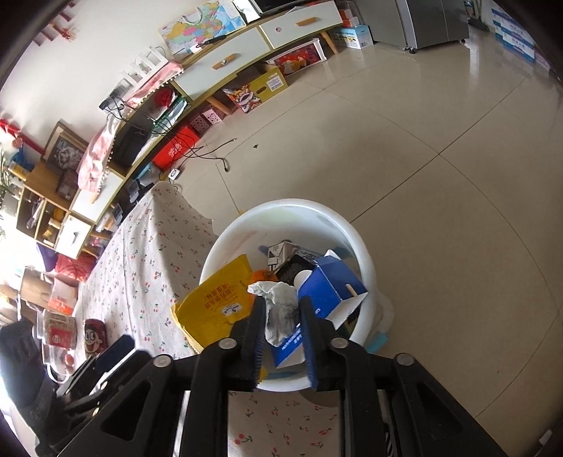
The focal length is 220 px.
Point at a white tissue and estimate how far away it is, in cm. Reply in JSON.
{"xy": [280, 295], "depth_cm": 11.4}
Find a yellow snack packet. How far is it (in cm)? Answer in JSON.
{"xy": [220, 302], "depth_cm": 21.3}
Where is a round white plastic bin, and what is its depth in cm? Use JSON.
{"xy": [311, 226], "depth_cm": 23.6}
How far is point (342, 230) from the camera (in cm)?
18.2
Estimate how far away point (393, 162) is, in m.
0.519
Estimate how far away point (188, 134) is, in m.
0.976
